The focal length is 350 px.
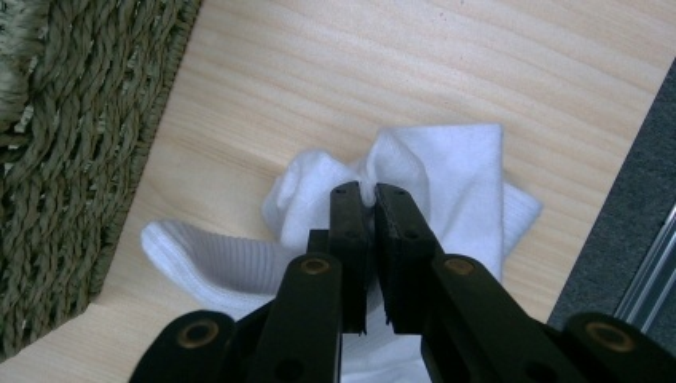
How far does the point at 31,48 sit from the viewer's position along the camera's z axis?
0.094 meters

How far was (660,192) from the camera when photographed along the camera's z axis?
0.839m

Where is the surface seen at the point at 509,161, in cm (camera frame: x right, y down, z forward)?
(7.8, -1.3, 15.7)

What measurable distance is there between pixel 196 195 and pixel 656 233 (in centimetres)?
110.6

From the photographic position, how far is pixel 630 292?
876 mm

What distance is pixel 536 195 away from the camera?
158 millimetres

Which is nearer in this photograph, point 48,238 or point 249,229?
point 48,238

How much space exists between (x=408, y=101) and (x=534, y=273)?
3.91 inches

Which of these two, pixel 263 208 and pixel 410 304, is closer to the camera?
pixel 410 304

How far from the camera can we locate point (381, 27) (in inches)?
6.05

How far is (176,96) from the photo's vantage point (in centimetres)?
16.0

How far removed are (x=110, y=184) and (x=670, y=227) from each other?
1160 millimetres

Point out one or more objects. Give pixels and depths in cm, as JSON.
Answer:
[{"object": "basket wall", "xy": [72, 160], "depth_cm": 12.2}]

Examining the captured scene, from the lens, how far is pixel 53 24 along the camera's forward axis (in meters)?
0.097

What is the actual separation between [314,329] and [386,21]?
141mm

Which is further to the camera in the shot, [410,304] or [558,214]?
[558,214]

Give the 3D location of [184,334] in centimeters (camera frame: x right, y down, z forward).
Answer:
(-2.5, 2.3, 5.5)

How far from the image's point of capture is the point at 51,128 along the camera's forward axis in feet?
0.358
